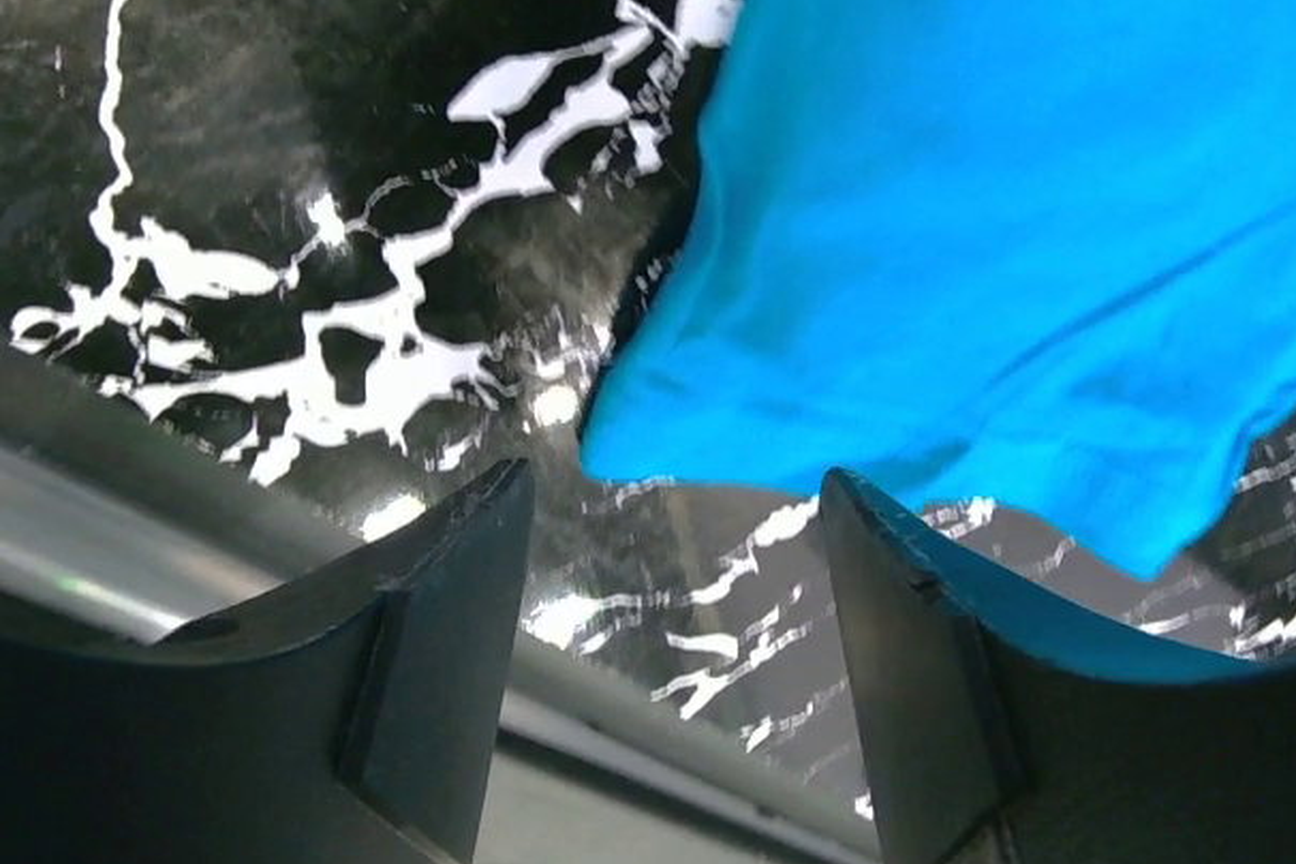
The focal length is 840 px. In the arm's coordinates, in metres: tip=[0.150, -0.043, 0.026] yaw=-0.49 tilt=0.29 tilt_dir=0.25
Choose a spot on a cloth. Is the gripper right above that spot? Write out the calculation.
Cloth: at (1027, 187)
Spot straight below the gripper: (662, 442)
Offset right in the image ≈ 0.066 m
Offset up in the image ≈ 0.046 m
Image right, in the arm's axes = (cos(yaw), sin(yaw)) = (cos(-0.49), sin(-0.49)) = (0.882, -0.471)
Image up, in the arm's axes = (-sin(yaw), cos(yaw)) = (0.471, 0.882)
Move = offset right × image right + offset up × image up = 0.066 × (0.882, -0.471) + 0.046 × (0.471, 0.882) = (0.080, 0.009) m
New position = tip + move = (0.150, -0.043) + (0.080, 0.009) = (0.230, -0.034) m
Length of the move = √(0.080² + 0.009²) = 0.081 m
Lined up (within 0.02 m)? 0.081 ≥ 0.02, so no
